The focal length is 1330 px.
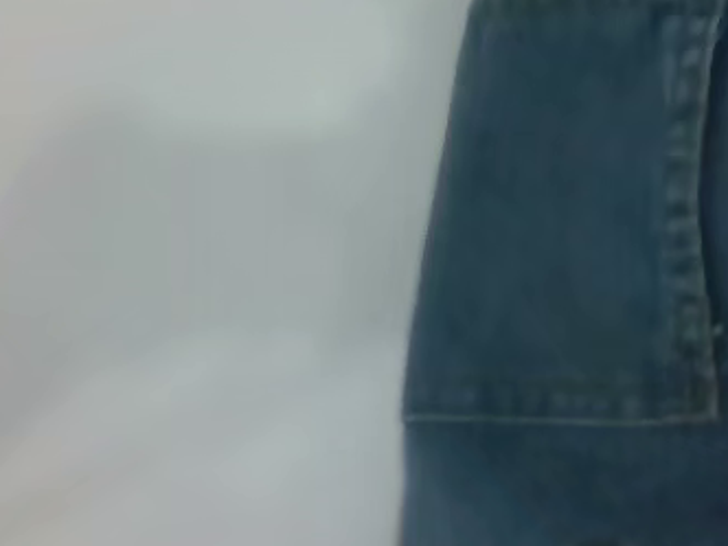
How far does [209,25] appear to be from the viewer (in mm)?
430

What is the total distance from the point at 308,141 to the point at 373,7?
4.5 cm

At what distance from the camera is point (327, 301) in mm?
408

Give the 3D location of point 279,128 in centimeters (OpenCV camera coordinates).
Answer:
(-2.6, -4.5, 41.6)

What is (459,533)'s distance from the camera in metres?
0.365

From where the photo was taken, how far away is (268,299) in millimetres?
417

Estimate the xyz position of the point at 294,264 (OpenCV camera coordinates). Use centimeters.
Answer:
(-2.1, -0.3, 41.2)

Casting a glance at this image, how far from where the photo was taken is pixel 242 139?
42.1 centimetres

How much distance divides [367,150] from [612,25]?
0.279 feet

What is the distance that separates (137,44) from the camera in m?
0.442

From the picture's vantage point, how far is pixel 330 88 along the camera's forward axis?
16.09 inches

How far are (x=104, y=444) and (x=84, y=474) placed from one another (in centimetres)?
1.2

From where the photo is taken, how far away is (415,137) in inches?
15.59

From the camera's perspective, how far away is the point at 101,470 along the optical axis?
17.51 inches

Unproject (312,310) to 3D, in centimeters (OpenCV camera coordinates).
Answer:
(-1.6, 1.1, 41.0)

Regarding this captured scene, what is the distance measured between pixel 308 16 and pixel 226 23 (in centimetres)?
2.9

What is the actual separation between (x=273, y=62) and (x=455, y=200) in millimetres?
82

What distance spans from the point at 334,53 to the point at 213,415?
121 mm
